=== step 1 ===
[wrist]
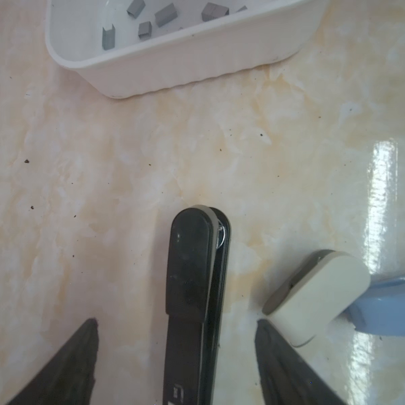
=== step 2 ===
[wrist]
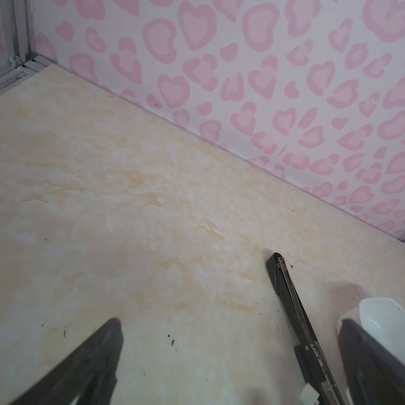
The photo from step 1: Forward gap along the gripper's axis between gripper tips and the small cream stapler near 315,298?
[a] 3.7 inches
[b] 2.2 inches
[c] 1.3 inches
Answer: [c]
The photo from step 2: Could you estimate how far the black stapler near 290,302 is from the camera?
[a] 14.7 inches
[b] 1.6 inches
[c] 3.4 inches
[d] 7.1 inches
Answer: [a]
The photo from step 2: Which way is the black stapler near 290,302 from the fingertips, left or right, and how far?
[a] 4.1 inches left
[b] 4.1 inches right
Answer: [b]
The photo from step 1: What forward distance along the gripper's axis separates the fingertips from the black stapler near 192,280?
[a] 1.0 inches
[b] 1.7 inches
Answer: [b]
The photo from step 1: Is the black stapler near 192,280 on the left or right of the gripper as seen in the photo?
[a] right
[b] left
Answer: [a]
